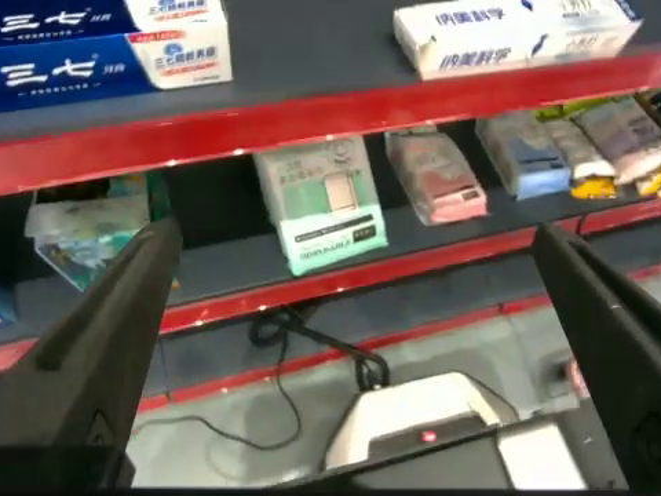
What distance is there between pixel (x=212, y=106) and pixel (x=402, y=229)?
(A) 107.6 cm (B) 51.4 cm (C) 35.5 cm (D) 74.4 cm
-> B
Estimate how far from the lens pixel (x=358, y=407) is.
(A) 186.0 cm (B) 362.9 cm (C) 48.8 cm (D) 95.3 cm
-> D
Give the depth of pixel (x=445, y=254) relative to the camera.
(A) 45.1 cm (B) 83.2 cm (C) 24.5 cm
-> B
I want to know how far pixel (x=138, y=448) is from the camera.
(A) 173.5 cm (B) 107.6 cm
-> B
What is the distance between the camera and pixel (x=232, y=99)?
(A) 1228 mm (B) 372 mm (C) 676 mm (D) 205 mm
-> B
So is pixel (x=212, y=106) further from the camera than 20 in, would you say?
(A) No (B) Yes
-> A
